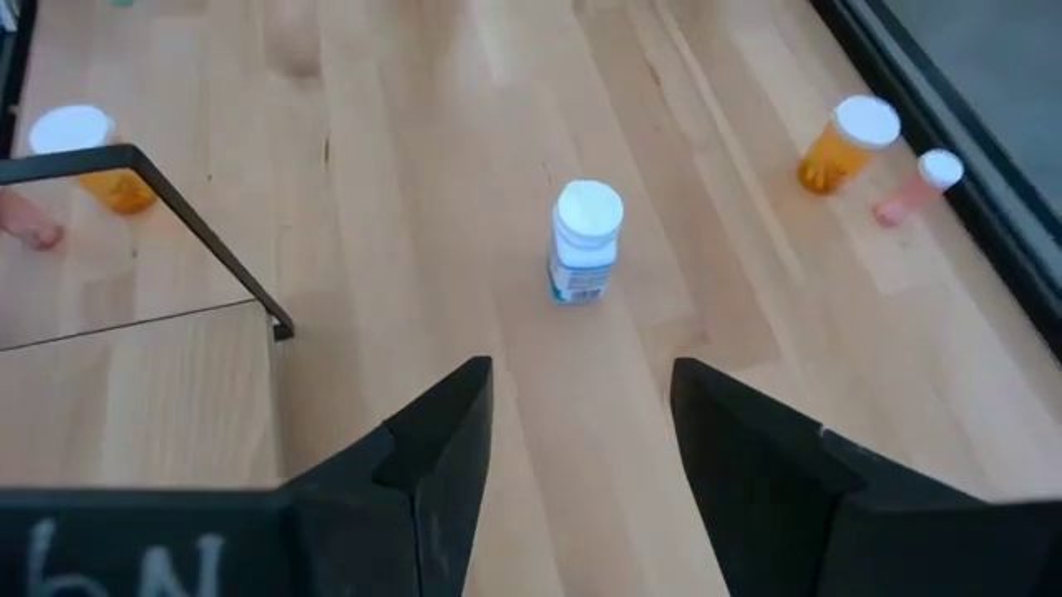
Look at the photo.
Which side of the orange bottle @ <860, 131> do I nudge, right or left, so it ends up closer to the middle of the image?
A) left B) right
B
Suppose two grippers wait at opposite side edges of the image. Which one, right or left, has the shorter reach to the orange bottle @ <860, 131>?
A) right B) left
A
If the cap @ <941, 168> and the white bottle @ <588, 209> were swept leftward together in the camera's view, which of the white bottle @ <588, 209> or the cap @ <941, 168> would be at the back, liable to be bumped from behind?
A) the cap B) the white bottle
A
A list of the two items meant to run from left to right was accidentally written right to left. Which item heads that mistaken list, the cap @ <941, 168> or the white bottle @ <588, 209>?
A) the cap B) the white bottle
A
